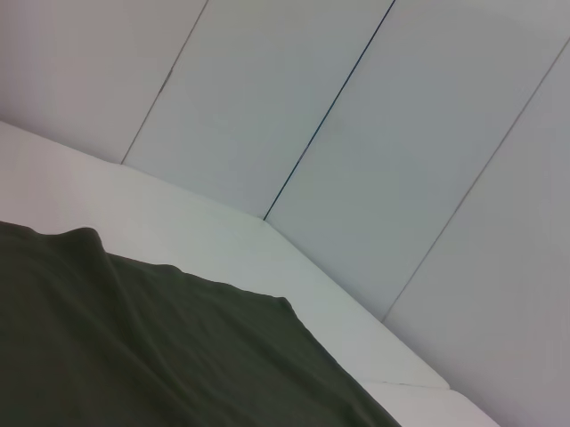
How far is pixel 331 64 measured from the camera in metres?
1.181

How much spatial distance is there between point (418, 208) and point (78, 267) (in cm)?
70.4

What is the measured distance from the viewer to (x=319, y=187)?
3.985ft

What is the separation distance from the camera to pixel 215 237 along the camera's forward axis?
2.993ft

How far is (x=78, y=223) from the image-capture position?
64.5 cm

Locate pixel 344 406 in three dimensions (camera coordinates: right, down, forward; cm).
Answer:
(6.7, 19.6, 56.3)

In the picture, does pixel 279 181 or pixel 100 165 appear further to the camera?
pixel 279 181

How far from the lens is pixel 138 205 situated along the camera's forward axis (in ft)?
2.767

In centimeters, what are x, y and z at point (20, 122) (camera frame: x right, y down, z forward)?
(-41.5, -15.3, 87.8)

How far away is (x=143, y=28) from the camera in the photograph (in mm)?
924

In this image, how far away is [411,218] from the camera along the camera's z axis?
1058 millimetres

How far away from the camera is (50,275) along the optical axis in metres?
0.487

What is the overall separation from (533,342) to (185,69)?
0.755 m

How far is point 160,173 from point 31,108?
0.265 meters

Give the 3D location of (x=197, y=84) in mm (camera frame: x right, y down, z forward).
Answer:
(-155, -252, 1029)

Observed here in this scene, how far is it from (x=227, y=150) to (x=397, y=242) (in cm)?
39.6

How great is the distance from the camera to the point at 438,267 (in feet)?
3.286

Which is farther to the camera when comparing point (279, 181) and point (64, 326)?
point (279, 181)

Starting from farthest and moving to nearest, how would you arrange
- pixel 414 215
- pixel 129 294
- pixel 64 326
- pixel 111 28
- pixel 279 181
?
1. pixel 279 181
2. pixel 414 215
3. pixel 111 28
4. pixel 129 294
5. pixel 64 326

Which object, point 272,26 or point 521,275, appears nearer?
point 521,275

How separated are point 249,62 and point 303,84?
0.146 meters

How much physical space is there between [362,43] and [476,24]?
0.247 metres

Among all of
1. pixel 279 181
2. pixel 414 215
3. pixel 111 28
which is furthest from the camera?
pixel 279 181
